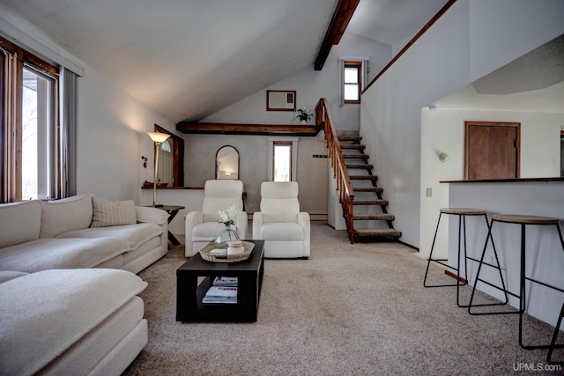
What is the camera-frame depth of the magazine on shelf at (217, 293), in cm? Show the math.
Opposite edges: (202, 299), (237, 299)
True size parallel to the image plane ≈ 26.0 cm
Size in pixels = 237 − 202 = 35 px
Focal length ≈ 270 px
Distance from the camera = focal length × true size ÷ size in pixels = 270 × 26.0 ÷ 35 = 200.6 cm
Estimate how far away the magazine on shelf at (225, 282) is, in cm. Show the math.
Opposite edges: (213, 280), (237, 282)
True size parallel to the image plane ≈ 19.9 cm
Size in pixels = √((237 − 213)² + (282 − 280)²) = 24 px
Distance from the camera = focal length × true size ÷ size in pixels = 270 × 19.9 ÷ 24 = 223.9 cm
